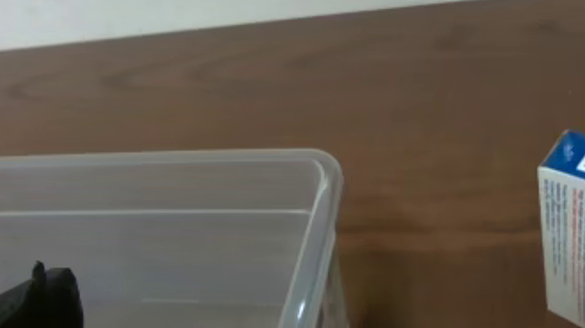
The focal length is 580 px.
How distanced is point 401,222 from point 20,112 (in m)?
0.402

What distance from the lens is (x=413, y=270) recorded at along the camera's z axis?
31.5 centimetres

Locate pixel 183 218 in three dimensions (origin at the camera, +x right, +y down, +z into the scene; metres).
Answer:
(-0.052, 0.026, 0.294)

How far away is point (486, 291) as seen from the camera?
0.962ft

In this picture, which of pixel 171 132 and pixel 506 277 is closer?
pixel 506 277

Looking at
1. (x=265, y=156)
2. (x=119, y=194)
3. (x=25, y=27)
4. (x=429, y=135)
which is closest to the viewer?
(x=265, y=156)

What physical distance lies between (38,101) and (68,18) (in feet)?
0.453

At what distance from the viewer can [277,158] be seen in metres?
0.259

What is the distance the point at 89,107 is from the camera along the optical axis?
0.554 meters

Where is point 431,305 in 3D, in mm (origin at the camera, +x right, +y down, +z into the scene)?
(72, 72, 295)

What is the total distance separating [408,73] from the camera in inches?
18.94

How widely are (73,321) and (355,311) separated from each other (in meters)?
0.218

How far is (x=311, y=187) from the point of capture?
25.9 centimetres

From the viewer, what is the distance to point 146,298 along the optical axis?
1.127ft

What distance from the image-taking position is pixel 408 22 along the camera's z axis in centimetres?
55.9

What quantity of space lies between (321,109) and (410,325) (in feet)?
0.720

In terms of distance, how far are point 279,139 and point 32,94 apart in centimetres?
29.7

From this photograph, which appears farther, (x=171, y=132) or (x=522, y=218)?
(x=171, y=132)

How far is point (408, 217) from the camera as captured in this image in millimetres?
348

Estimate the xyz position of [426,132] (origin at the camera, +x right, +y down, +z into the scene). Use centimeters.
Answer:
(9.8, -2.3, 41.2)

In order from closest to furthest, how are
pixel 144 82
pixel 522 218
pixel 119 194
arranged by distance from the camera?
pixel 119 194
pixel 522 218
pixel 144 82

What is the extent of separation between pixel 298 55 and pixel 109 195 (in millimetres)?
295

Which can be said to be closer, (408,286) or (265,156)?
(265,156)
